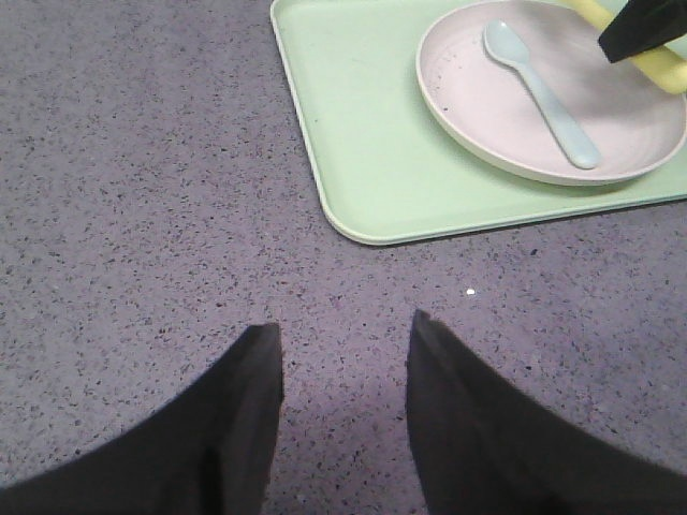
### What's the camera depth reading for the spot at 4,46? Report lengths in centimetres.
39.9 cm

### Does the spot at 671,416 lie beyond 13 cm of the camera? Return a boolean.
True

### What depth does the camera see the spot at 192,464 at? Report lengths in centimetres.
6.5 cm

